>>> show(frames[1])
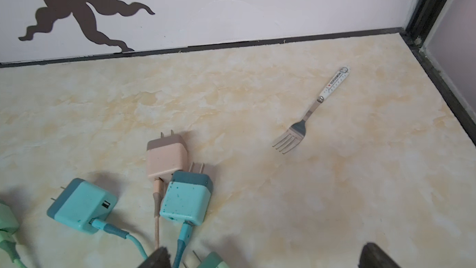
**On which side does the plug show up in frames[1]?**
Left

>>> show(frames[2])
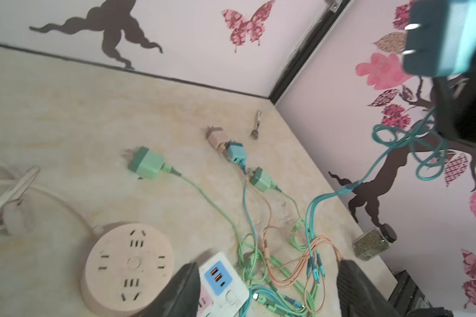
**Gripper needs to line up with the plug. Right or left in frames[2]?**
Left

